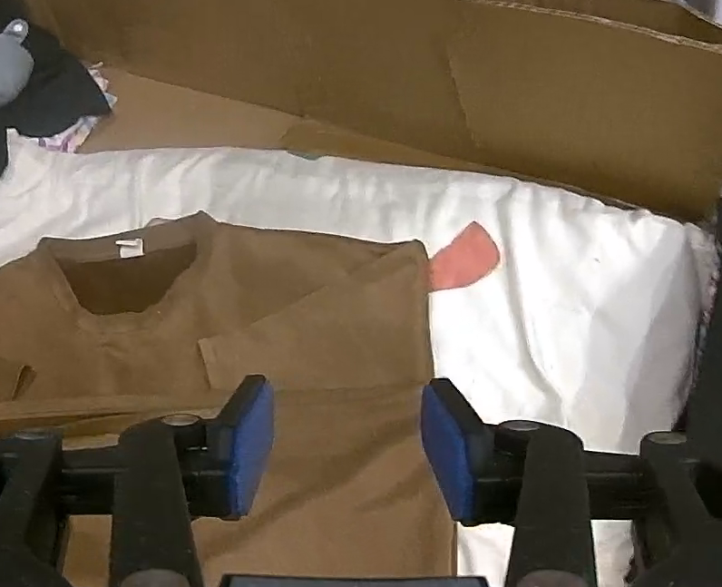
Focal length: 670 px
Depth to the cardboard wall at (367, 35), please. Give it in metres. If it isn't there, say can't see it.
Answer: 0.580
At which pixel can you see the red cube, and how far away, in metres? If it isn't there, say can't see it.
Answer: can't see it
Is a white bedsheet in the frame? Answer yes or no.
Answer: Yes
